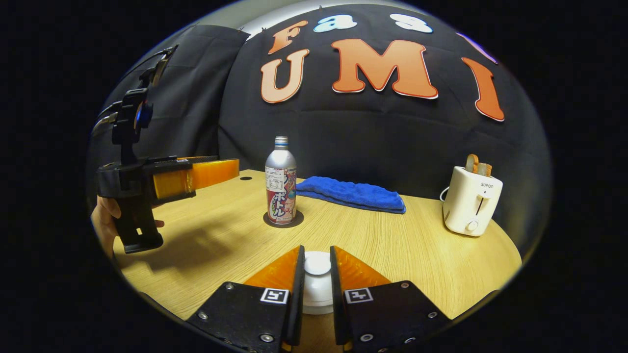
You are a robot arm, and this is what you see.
Report the point-to-point distance between the white lid at (317, 264) and pixel (396, 224). (in cm) Format: JSON -> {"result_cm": 29.9}
Report the point-to-point distance between pixel (266, 293) and pixel (250, 133). (in cm) Format: JSON -> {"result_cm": 83.1}
Report the point-to-point distance between pixel (376, 252) and pixel (233, 261). (in cm) Format: JSON -> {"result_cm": 24.8}
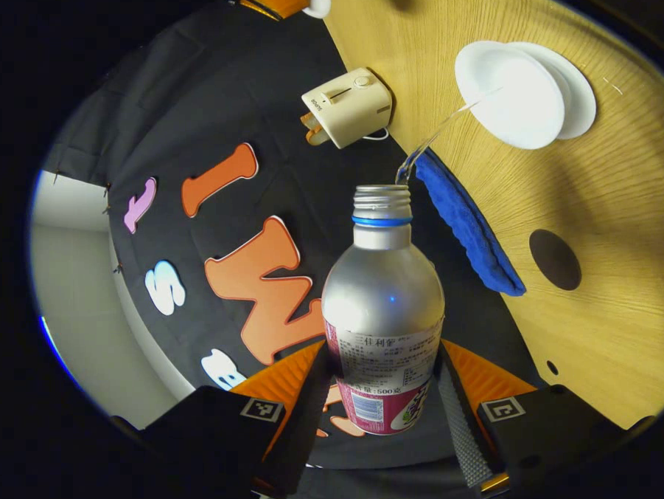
Report the point-to-point distance between the open white teacup at (508, 94) and pixel (500, 134). (in cm) Format: JSON -> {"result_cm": 3.2}
Report the point-to-point distance between pixel (238, 225) and the dark round coaster at (555, 259). (in cm) Format: JSON -> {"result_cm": 64.4}
Report the point-to-point distance between pixel (488, 288) and pixel (519, 394). (in cm) Format: JSON -> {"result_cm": 46.8}
